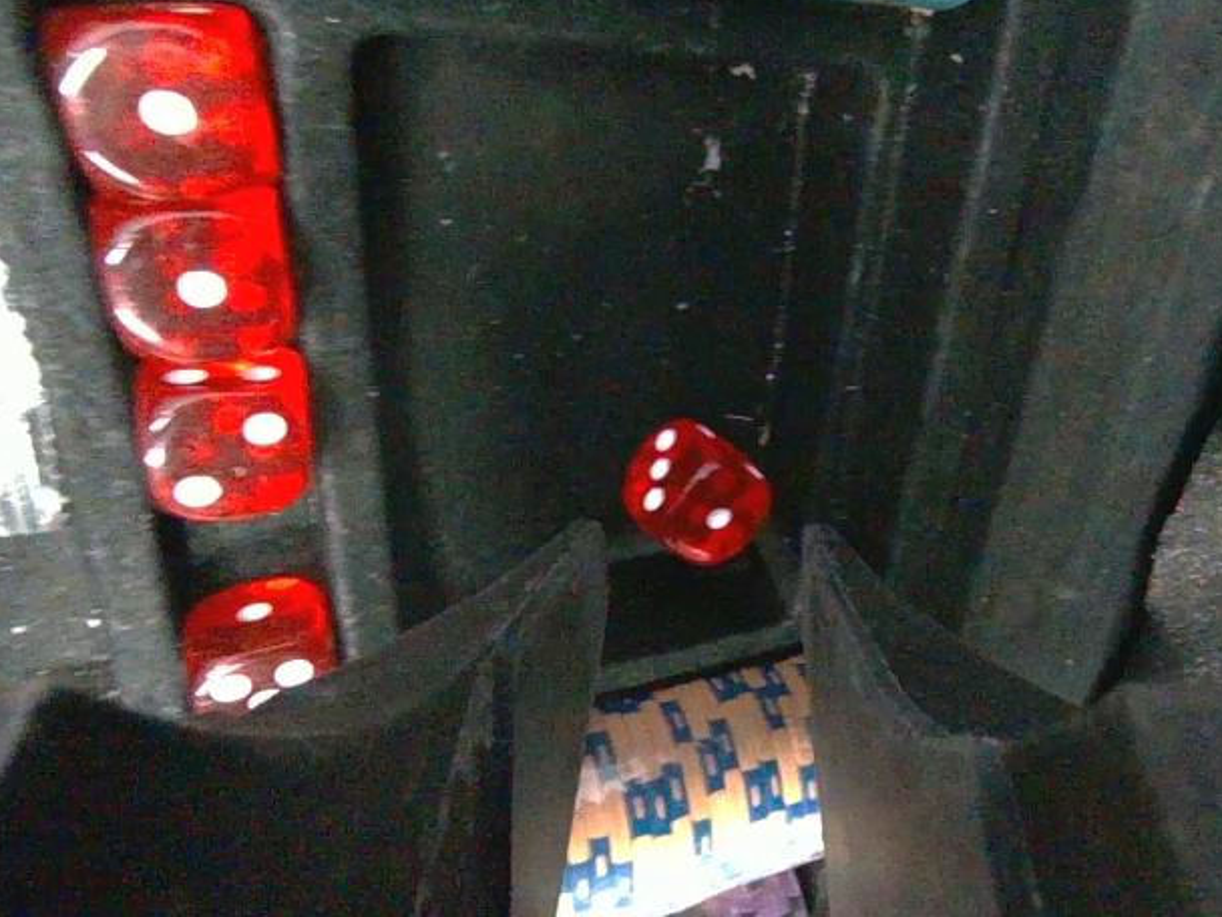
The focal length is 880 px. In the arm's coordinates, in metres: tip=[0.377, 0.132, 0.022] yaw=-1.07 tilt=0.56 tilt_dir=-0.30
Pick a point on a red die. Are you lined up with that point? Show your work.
Red die: at (696, 493)
Spot straight below the gripper: (699, 539)
Gap right in the image ≈ -0.001 m
Gap up in the image ≈ 0.009 m
Image right, in the arm's axes = (cos(yaw), sin(yaw)) = (cos(-1.07), sin(-1.07)) = (0.480, -0.877)
Image up, in the arm's axes = (-sin(yaw), cos(yaw)) = (0.877, 0.480)
Move = gap right × image right + gap up × image up = -0.001 × (0.480, -0.877) + 0.009 × (0.877, 0.480) = (0.007, 0.005) m
New position = tip + move = (0.377, 0.132) + (0.007, 0.005) = (0.384, 0.137) m
Distance to move = √(0.007² + 0.005²) = 0.009 m
Lined up (within 0.02 m)? 0.009 < 0.02, so yes
